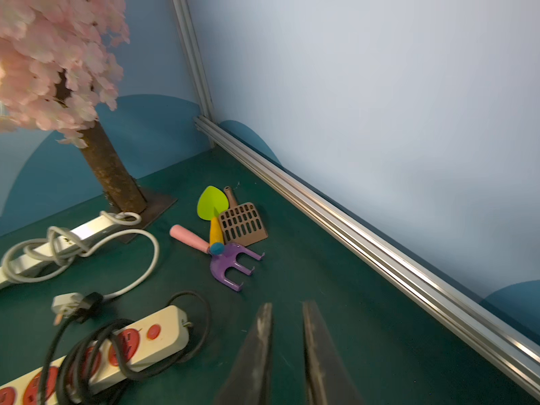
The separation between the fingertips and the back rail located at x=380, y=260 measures 26.6 centimetres.
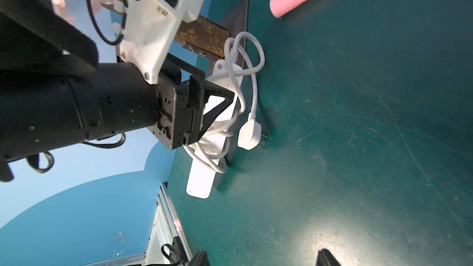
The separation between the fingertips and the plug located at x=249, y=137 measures 17.9 centimetres.
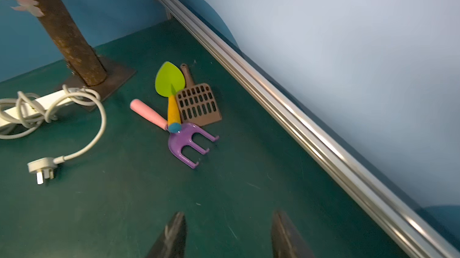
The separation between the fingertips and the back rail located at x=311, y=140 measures 26.7 centimetres.
